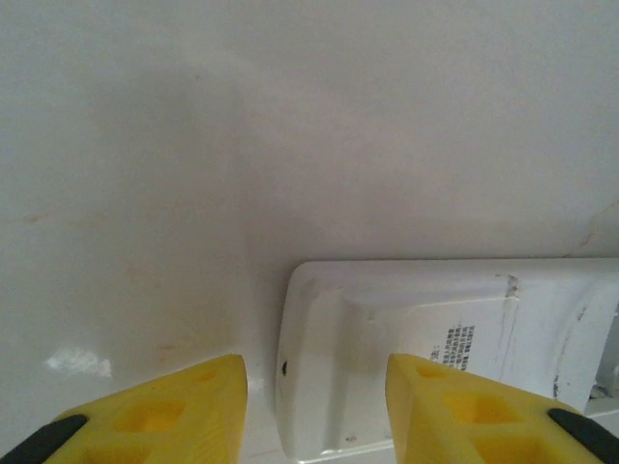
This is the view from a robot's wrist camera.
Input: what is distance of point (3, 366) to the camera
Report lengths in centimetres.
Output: 8.4 centimetres
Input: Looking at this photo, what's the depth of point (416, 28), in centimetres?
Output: 9.5 centimetres
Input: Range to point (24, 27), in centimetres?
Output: 7.0 centimetres
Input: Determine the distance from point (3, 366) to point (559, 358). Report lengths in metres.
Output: 0.153 metres
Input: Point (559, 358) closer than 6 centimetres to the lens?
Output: no
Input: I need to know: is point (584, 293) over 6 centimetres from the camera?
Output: yes
